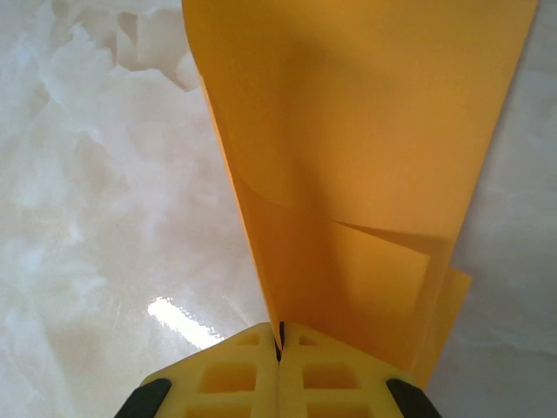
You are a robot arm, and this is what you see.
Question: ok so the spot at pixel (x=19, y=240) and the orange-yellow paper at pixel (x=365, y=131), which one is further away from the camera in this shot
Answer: The spot at pixel (x=19, y=240)

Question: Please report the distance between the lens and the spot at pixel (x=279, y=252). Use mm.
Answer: 94 millimeters

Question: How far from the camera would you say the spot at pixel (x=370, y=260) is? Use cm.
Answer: 9 centimeters

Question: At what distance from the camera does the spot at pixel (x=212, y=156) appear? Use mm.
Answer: 113 millimeters

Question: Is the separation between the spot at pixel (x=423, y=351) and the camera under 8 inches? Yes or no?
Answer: Yes

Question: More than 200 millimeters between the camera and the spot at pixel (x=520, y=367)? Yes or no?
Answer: No

